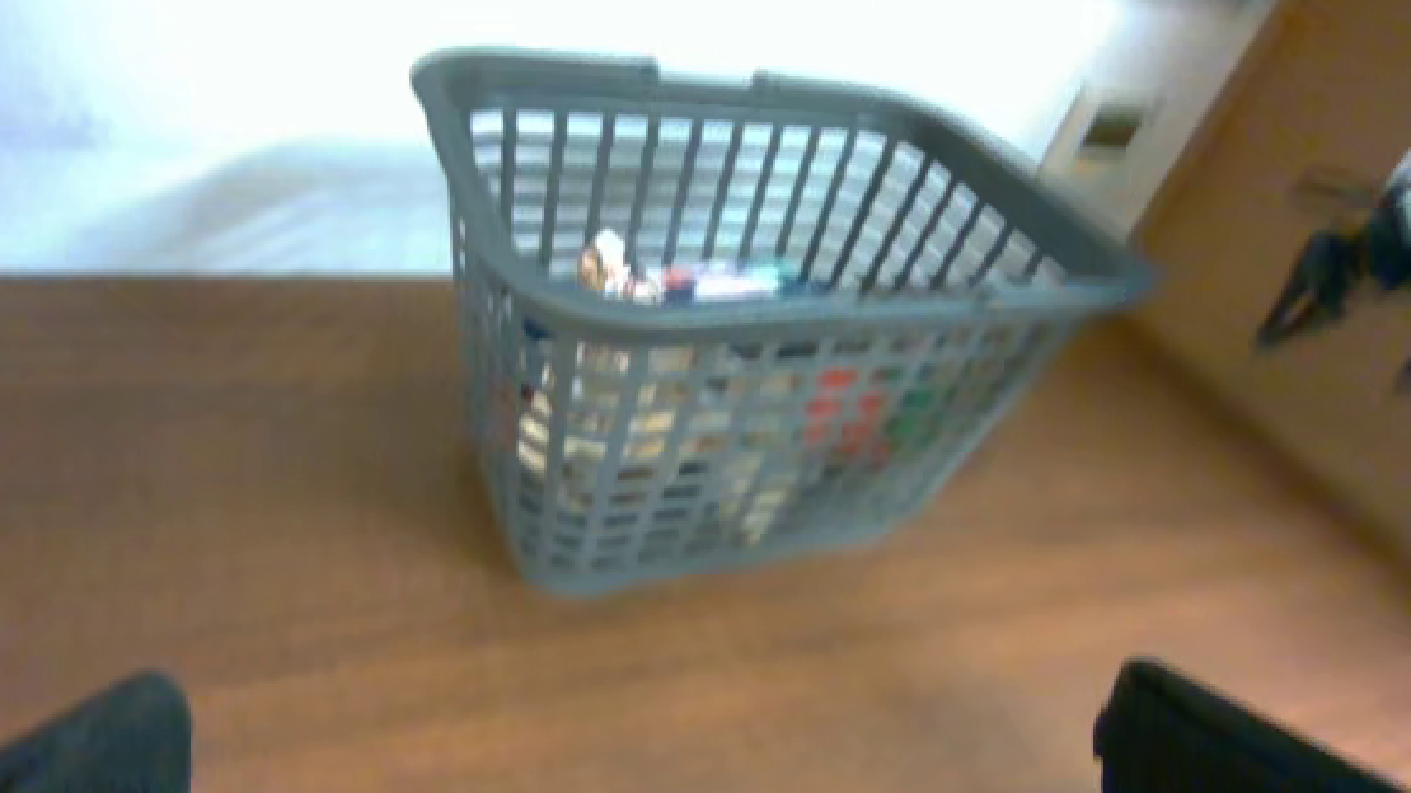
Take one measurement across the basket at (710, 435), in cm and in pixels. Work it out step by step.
Real size ≈ 36.1 cm
Edges: (765, 76), (839, 543)
Size in pixels = √((839 - 765)² + (543 - 76)²) = 473 px
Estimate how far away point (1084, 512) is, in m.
0.787
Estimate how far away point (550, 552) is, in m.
0.529
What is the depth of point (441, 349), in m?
0.737
